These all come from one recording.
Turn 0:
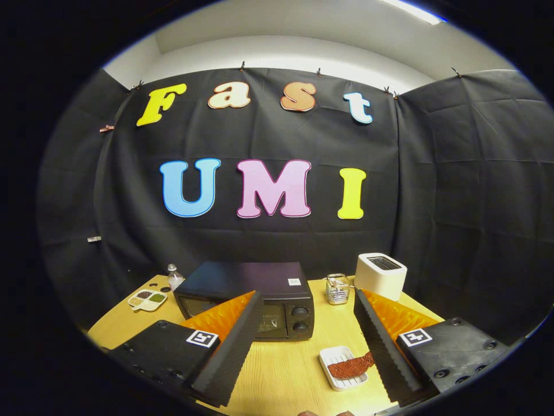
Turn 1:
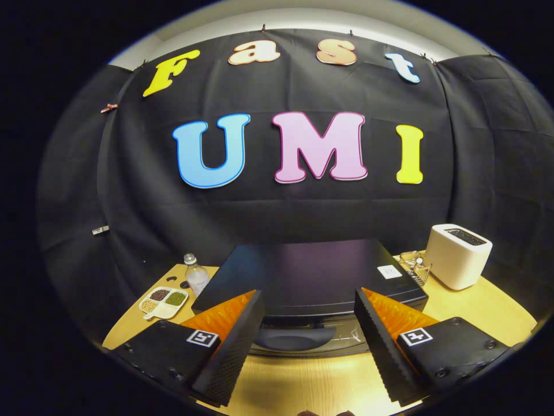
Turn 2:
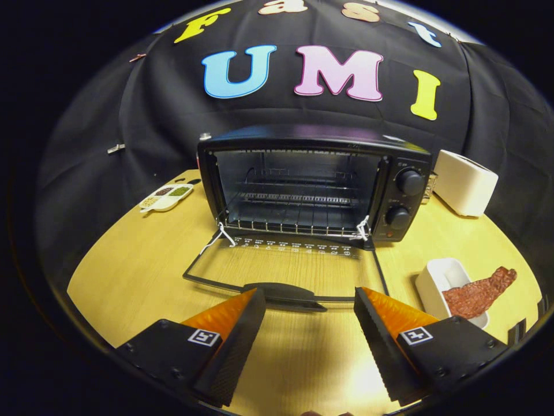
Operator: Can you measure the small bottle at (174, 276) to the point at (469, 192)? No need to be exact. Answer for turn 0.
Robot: 1287 mm.
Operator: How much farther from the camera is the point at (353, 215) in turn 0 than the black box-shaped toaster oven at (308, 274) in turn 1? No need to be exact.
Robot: 676 mm.
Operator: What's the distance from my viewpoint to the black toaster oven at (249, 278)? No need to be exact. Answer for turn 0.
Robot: 443 mm.
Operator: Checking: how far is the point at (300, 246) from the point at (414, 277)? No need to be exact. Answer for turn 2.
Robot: 193 mm.
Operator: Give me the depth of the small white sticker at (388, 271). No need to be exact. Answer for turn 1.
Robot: 228 mm.
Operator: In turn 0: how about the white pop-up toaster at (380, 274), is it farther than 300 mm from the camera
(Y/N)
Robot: Y.
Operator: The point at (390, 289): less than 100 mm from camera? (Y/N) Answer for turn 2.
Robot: N.
